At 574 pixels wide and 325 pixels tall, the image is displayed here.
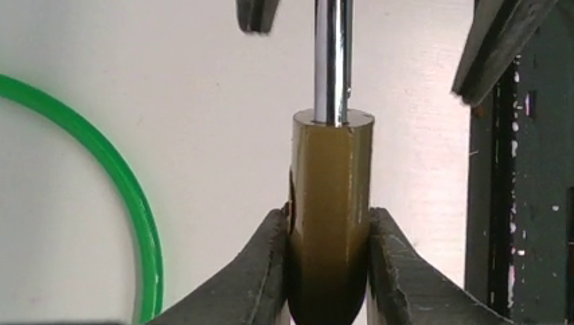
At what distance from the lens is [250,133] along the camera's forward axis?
0.359m

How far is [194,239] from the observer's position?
35.1 centimetres

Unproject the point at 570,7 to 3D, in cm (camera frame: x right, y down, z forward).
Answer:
(19.7, -10.8, 38.1)

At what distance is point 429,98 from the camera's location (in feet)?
1.220

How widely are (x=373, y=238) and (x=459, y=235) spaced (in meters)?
0.269

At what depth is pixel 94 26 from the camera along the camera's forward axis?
354mm

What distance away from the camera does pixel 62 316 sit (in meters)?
0.342

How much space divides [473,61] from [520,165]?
287mm

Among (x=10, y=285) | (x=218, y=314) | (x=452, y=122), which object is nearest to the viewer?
(x=218, y=314)

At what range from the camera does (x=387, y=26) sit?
14.66 inches

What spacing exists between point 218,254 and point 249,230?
2.3 centimetres

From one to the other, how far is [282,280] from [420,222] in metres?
0.283

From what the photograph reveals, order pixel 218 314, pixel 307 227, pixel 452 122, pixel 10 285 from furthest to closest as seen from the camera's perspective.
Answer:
pixel 452 122
pixel 10 285
pixel 307 227
pixel 218 314

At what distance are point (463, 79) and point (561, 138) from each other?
0.299 meters

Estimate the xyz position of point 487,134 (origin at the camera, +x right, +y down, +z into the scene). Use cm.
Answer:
(13.5, -1.8, 37.8)

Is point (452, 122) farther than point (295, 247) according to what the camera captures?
Yes

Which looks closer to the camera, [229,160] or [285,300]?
[285,300]

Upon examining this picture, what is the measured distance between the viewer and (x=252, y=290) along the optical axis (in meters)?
0.093

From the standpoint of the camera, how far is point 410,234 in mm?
364

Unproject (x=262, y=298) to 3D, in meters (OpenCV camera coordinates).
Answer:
(-0.003, 0.021, 0.089)

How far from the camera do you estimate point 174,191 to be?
0.352 metres

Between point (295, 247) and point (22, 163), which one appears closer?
point (295, 247)
